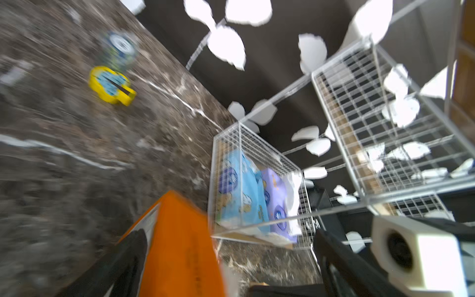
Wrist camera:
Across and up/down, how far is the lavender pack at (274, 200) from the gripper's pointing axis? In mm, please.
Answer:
Move 88 mm right and 171 mm down.
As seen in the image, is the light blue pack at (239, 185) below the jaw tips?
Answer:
No.
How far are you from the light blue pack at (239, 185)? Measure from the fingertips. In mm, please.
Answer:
Distance is 202 mm.
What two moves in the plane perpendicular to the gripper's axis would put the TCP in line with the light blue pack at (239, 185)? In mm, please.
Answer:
Shift 10 mm right and 107 mm down.
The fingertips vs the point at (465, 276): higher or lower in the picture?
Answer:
In the picture, the fingertips appear higher than the point at (465, 276).
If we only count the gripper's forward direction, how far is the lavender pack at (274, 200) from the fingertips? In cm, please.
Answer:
I'd say 20.2 cm.
